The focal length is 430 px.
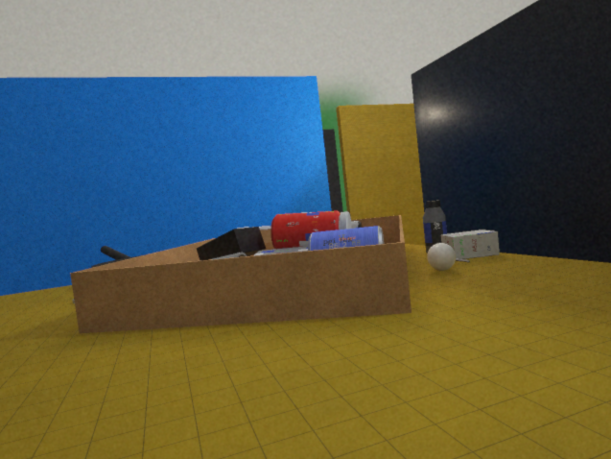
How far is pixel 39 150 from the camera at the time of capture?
4.165 ft

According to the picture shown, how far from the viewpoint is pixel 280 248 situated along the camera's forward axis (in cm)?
76.1

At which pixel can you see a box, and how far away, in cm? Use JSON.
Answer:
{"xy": [473, 243], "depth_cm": 74.6}

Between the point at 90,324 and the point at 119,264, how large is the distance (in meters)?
0.107

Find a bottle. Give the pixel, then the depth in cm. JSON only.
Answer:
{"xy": [434, 224], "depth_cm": 85.0}

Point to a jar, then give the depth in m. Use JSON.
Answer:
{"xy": [303, 225], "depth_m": 0.742}

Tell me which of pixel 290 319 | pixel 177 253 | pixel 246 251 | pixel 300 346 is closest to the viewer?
pixel 300 346

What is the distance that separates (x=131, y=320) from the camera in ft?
1.714

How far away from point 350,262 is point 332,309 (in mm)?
56

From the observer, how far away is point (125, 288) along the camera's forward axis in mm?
521

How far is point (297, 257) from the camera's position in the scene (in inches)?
18.64

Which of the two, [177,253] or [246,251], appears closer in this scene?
[246,251]

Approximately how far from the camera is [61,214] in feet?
4.232

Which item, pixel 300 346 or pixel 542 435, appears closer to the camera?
pixel 542 435

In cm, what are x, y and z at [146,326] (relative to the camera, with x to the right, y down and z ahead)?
(-18.8, 11.6, 51.9)

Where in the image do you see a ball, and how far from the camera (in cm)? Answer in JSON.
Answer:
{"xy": [441, 256], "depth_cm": 64.5}

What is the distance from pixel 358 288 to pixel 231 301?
0.476ft

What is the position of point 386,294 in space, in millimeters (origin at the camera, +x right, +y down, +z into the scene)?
(86, 69, 456)

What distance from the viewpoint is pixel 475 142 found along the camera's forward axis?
3.562ft

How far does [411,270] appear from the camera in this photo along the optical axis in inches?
27.56

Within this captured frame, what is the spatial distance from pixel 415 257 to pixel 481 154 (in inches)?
16.25
